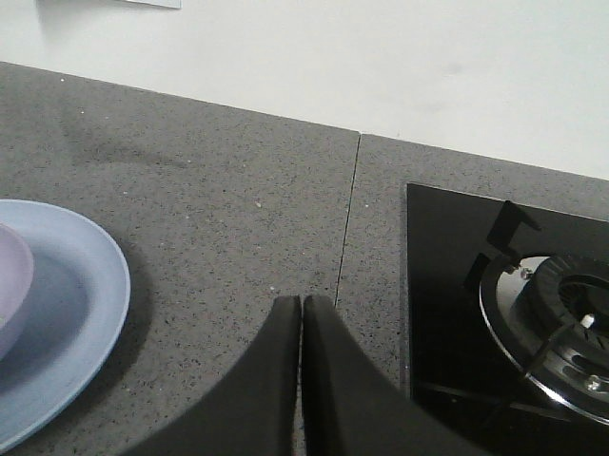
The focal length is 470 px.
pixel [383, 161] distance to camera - 55.3 centimeters.
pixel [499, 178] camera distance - 55.5 centimeters.
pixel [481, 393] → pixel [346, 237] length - 17.4 centimeters.
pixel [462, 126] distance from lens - 57.3 centimeters.
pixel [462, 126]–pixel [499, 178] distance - 7.5 centimeters.
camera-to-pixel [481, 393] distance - 32.2 centimeters.
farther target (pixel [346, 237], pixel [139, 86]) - Pixel [139, 86].
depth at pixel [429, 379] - 32.7 centimeters.
